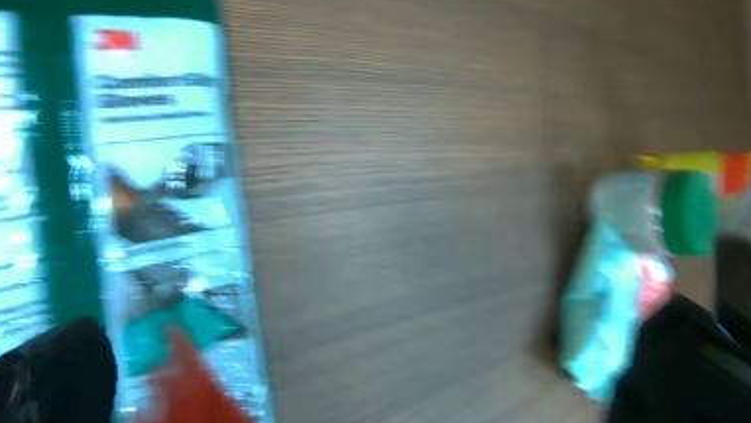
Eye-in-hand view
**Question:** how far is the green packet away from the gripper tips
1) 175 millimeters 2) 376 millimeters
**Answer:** 1

